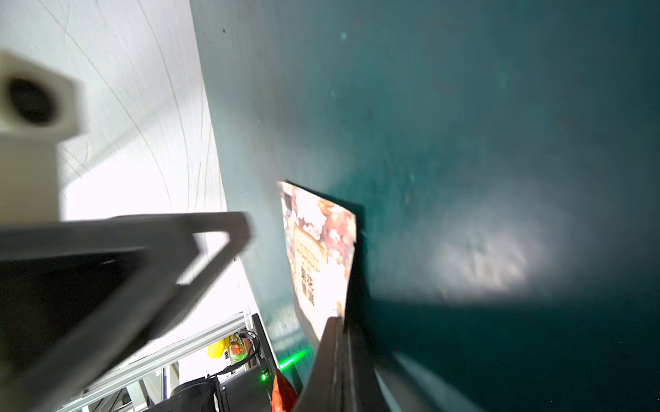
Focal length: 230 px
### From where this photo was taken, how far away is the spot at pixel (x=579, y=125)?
About 3.2 cm.

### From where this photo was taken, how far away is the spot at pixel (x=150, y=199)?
About 41.6 cm.

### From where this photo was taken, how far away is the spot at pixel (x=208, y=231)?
About 9.6 cm.

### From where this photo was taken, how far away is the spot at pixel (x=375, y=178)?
About 6.8 cm.

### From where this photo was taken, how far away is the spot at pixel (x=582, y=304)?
About 3.5 cm.

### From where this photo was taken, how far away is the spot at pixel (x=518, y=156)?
About 3.8 cm.

